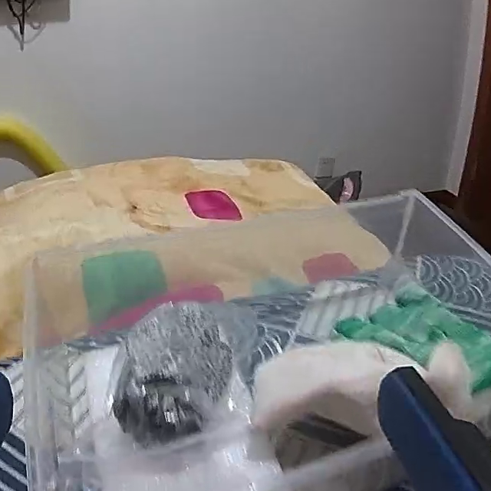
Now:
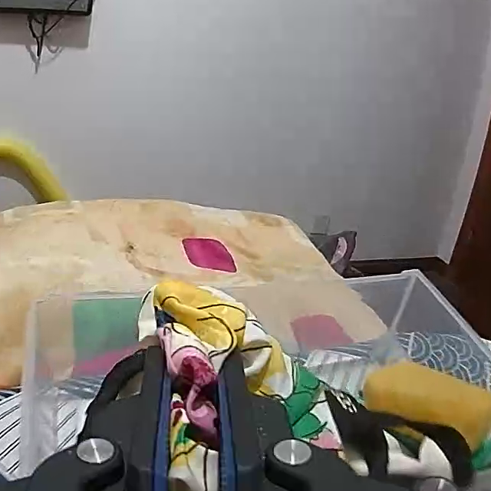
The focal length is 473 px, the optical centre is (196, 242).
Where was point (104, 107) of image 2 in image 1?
[94, 76]
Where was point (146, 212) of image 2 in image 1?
[147, 172]
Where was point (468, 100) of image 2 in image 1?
[459, 31]
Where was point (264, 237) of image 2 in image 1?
[268, 183]
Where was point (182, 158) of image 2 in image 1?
[178, 117]
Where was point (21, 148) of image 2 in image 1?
[17, 126]
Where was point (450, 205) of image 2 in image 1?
[452, 138]
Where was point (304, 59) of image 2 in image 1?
[289, 5]
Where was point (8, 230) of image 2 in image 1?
[10, 207]
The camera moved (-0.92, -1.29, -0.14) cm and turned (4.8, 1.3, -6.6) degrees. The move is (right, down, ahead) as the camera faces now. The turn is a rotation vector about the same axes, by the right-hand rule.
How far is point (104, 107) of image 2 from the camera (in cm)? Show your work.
Same point in image 1: (94, 76)
Lens distortion: too large to triangulate
Estimated depth: about 146.2 cm
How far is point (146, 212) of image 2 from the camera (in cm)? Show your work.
Same point in image 1: (147, 172)
Lens distortion: small
With the camera's turn undone = (147, 172) rotated by (-4.8, -1.3, 6.6) degrees = (143, 206)
Disparity in y = 206 - 212 = -6 px, too small to triangulate
Estimated depth: about 89.1 cm
